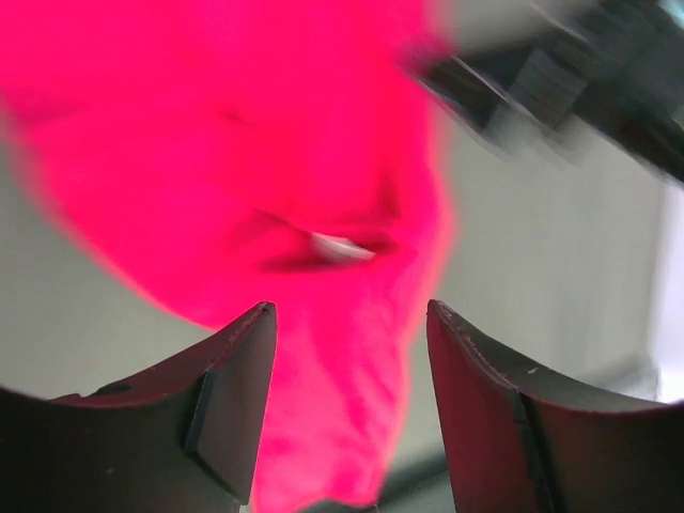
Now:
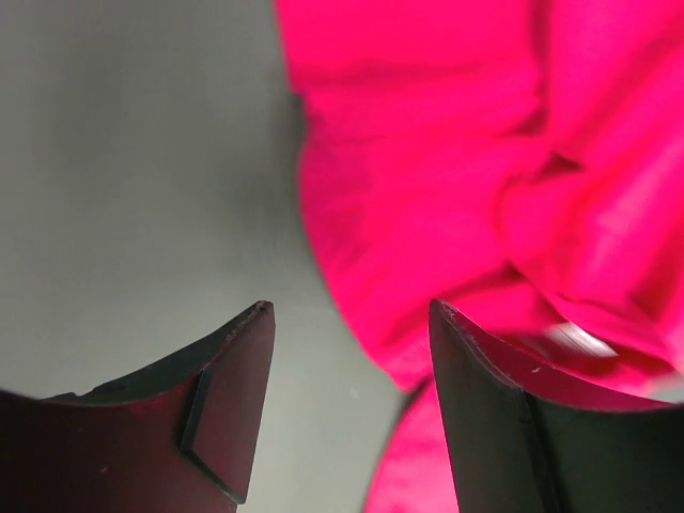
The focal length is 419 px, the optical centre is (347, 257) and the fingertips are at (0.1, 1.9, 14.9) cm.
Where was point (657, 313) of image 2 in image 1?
[398, 212]
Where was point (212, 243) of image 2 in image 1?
out of view
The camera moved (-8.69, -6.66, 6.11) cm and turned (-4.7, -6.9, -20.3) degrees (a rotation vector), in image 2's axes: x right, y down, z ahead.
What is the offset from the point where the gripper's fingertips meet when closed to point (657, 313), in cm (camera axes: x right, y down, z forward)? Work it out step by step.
In image 1: (398, 212)
Lens distortion: small
Without the rotation = (398, 212) rotated by (4.7, 6.9, 20.3) degrees = (469, 206)
Parallax in x = 469 − 657 = -188 px
Pixels from centre = 469 − 347 = 122 px
Depth = (focal length × move right − pixels from centre × move ahead) / parallax = (419 × (-8.69) − 122 × 6.11) / (-188) = (-3641.11 − 745.42) / (-188) = -4386.53 / (-188) = 23.3 cm
Right of the camera ≈ 17.5 cm
Down from the camera ≈ 3.2 cm
Offset = (right, down, depth) − fingertips = (17.5, 3.2, 23.3) − (0.1, 1.9, 14.9) = (17.4, 1.3, 8.4) cm
Is that point where the fingertips would close? no
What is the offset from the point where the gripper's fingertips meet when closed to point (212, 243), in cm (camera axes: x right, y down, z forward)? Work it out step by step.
In image 1: out of view, so can't triangulate
Depth ≈ 15.6 cm
Right of the camera = (x − centre x) × depth / focal length = (212 − 347) × 15.6 / 419 = -5.0 cm
Down from the camera = (y − centre y) × depth / focal length = (243 − 257) × 15.6 / 419 = -0.5 cm
Offset = (right, down, depth) − fingertips = (-5.0, -0.5, 15.6) − (0.1, 1.9, 14.9) = (-5.1, -2.4, 0.7) cm
Is that point where the fingertips would close? no
